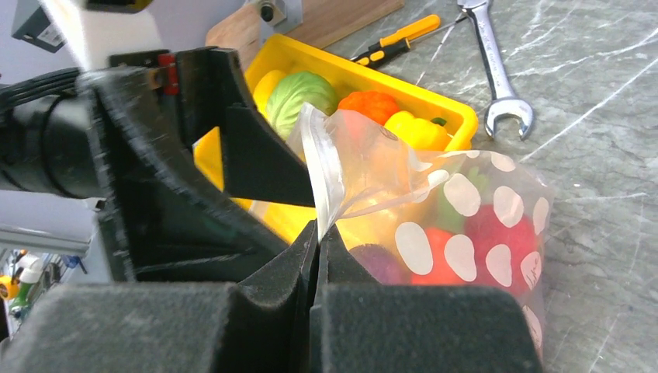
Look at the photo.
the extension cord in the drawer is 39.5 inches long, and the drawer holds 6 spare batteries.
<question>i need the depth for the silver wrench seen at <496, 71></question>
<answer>375 mm</answer>
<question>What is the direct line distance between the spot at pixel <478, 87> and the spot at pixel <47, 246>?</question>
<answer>846 mm</answer>
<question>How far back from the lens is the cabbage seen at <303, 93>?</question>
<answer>416 mm</answer>
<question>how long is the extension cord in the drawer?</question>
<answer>39.5 inches</answer>
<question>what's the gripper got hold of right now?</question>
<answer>the top of a see-through plastic bag</answer>
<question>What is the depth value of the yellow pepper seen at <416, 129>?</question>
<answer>328 mm</answer>
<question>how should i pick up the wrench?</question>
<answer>grip it across the middle of the handle</answer>
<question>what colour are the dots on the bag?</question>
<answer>the dots are white.</answer>
